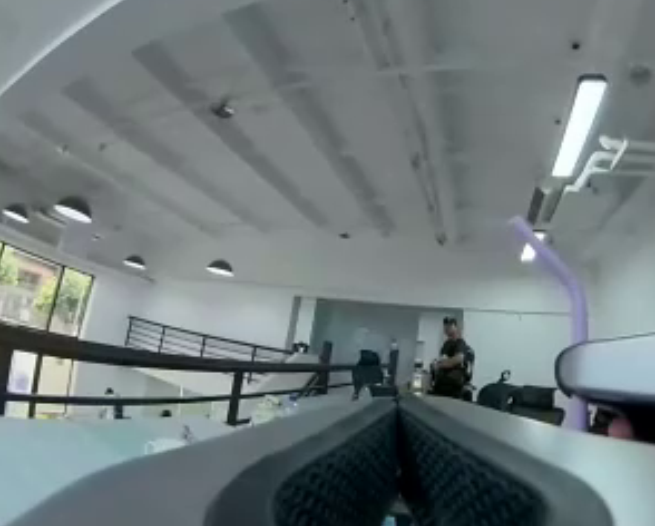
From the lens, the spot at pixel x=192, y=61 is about 312.1 cm away.
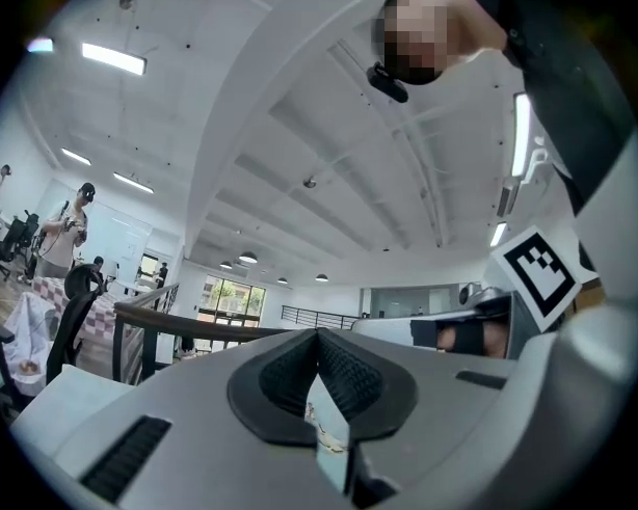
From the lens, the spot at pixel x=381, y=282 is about 552.1 cm away.
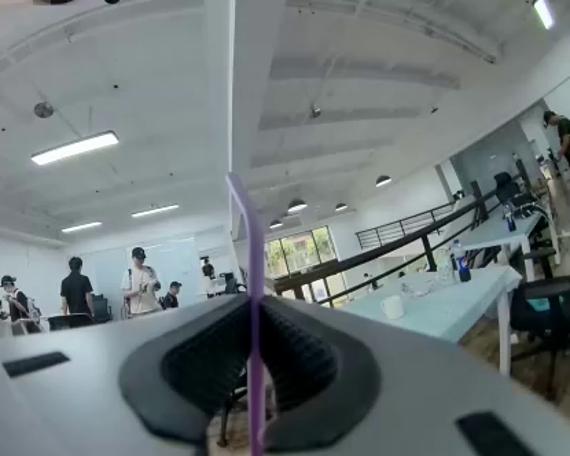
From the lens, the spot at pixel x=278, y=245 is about 801.5 cm away.
